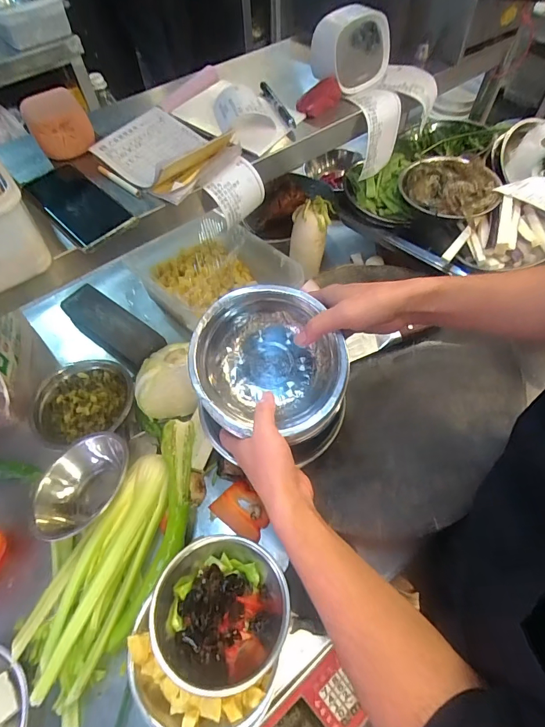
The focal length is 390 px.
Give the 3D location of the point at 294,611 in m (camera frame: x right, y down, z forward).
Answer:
(0.030, 0.327, 0.510)

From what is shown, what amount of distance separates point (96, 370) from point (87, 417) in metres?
0.09

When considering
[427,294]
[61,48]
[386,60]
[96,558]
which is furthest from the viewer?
[61,48]

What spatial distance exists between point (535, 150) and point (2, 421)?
1088 millimetres

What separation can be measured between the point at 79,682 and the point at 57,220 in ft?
1.79

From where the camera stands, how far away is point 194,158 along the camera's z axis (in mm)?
499

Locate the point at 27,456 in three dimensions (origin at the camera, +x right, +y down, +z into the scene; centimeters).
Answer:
(-42.1, 16.0, 66.4)

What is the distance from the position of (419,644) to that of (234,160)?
562mm

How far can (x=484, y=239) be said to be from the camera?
0.64 metres

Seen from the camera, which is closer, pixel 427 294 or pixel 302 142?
pixel 427 294

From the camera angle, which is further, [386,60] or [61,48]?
[61,48]

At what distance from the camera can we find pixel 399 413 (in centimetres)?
57.5

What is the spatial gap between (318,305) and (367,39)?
53.3 centimetres

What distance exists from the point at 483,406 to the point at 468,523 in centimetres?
20.3

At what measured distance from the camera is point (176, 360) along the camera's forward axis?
601 millimetres

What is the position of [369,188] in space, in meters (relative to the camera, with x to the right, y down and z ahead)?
(0.190, -0.340, 0.752)

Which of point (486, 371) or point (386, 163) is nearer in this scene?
point (486, 371)

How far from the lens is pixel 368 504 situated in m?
0.51

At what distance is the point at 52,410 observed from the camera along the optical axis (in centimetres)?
66.2

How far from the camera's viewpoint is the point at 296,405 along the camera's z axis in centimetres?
44.7

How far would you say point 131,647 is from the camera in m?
0.44

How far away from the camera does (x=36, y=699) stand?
1.342ft

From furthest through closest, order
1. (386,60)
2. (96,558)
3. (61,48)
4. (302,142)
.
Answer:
(61,48)
(386,60)
(302,142)
(96,558)
